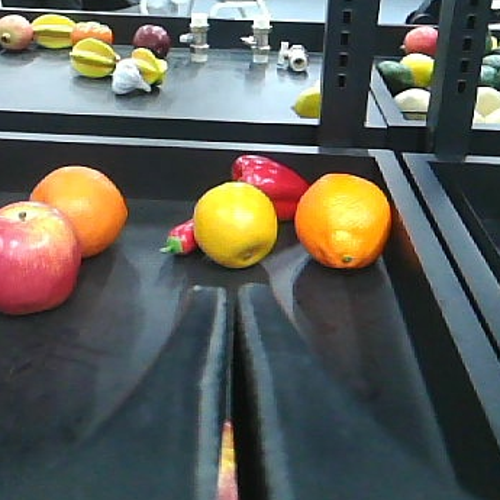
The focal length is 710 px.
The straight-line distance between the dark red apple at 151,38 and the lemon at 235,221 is 86 centimetres.
